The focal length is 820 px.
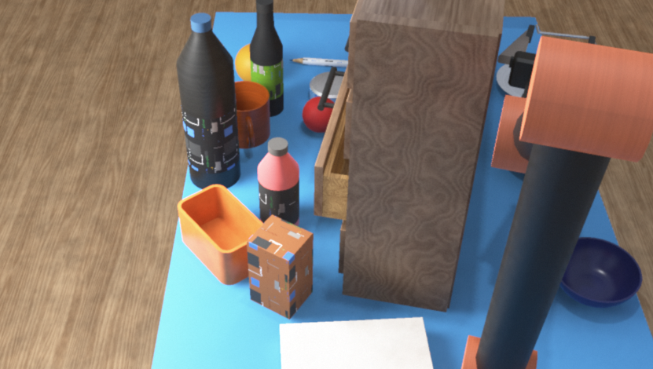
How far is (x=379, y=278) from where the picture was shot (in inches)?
47.02

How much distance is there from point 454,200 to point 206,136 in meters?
0.448

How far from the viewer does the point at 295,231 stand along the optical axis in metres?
1.152

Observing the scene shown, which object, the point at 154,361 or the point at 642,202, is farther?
the point at 642,202

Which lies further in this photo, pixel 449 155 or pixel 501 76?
pixel 501 76

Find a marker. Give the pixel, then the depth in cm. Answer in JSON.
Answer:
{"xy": [321, 62], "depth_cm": 166.9}

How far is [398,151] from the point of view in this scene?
1.028 metres

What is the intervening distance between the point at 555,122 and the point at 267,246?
0.621m

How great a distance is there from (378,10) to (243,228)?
1.613 feet

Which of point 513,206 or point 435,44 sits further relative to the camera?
point 513,206

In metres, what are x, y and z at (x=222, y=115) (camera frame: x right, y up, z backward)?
(-0.164, 0.110, -1.297)

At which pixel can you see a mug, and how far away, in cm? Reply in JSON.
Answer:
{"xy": [254, 118], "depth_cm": 144.3}

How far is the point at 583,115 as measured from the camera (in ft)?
1.859

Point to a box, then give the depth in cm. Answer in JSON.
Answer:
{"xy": [280, 266], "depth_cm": 112.9}

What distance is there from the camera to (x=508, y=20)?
5.987ft

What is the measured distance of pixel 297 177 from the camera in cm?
126.5

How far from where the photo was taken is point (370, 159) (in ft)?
3.435

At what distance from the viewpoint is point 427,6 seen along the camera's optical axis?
939 mm

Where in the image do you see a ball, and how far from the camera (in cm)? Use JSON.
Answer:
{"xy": [315, 116], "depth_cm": 147.4}

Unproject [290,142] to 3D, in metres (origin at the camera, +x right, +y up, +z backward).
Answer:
(-0.066, 0.077, -1.497)

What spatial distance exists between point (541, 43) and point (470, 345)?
0.514 metres
